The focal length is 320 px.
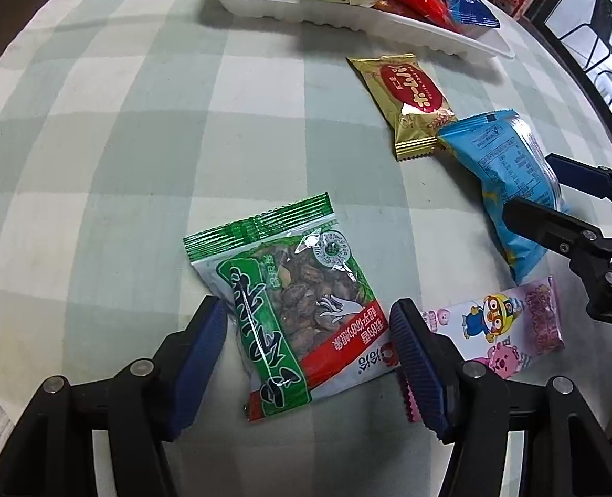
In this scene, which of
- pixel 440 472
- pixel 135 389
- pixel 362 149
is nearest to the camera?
pixel 135 389

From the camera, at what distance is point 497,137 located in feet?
0.51

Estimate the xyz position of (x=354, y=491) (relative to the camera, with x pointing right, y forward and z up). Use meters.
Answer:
(0.020, 0.110, -0.105)

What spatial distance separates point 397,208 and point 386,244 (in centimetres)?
2.2

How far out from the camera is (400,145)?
17.0cm

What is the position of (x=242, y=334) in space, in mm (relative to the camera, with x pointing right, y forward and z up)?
(-24, 117, -32)

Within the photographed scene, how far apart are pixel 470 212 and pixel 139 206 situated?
0.576ft

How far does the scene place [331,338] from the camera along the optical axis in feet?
0.40

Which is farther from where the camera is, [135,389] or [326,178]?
[326,178]

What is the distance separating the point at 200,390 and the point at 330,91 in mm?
175

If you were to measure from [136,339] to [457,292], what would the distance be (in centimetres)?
15.0

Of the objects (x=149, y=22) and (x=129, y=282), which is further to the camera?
(x=149, y=22)

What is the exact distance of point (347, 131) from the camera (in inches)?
6.83

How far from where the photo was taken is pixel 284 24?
0.669 ft

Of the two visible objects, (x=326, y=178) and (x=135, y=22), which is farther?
(x=135, y=22)

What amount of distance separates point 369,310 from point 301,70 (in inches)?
6.04

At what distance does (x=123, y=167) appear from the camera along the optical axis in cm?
14.0

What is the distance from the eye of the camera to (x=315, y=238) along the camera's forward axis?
134 millimetres

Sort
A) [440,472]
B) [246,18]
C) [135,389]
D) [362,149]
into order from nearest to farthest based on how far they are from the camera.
[135,389], [440,472], [362,149], [246,18]

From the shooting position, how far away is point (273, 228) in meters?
0.13

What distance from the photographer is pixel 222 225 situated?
132 mm

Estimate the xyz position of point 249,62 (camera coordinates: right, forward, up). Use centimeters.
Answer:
(-3.7, 18.1, 11.8)

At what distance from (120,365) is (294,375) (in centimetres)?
7.2
